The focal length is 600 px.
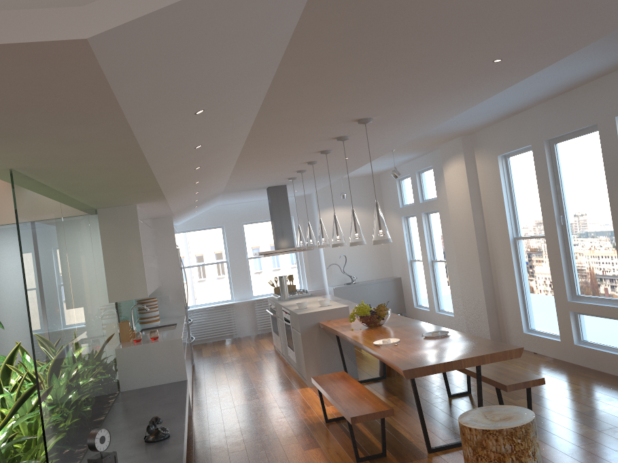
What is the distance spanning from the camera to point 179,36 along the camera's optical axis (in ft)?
6.41

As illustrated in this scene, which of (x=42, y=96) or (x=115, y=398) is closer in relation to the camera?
(x=42, y=96)

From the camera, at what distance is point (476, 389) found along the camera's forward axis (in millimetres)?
5791

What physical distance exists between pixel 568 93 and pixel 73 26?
5177 mm

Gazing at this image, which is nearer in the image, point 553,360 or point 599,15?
point 599,15

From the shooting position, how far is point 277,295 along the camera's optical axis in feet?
29.9

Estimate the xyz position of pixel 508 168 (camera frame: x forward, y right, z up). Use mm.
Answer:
(7122, 2379, 757)

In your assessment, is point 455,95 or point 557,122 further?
point 557,122

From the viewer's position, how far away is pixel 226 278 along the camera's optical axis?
38.1ft

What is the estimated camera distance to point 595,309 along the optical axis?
575cm

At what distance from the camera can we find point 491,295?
304 inches

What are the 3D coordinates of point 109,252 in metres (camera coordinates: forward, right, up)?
(6.26, -2.06, -0.21)

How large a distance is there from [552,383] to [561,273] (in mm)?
1200

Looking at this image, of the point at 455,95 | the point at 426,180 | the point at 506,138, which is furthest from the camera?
the point at 426,180

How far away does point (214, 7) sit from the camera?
1.86 m

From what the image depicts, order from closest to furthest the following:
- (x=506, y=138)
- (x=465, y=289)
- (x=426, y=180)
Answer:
(x=506, y=138) < (x=465, y=289) < (x=426, y=180)

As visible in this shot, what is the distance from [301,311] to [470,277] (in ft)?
8.15

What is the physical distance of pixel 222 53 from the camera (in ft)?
7.76

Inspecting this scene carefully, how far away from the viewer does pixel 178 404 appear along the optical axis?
5.35 metres

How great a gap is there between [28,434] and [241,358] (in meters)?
5.29

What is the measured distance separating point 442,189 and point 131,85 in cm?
710

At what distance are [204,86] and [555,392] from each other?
4.29 meters

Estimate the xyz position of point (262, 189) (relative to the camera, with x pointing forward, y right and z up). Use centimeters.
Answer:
(927, -72, 65)
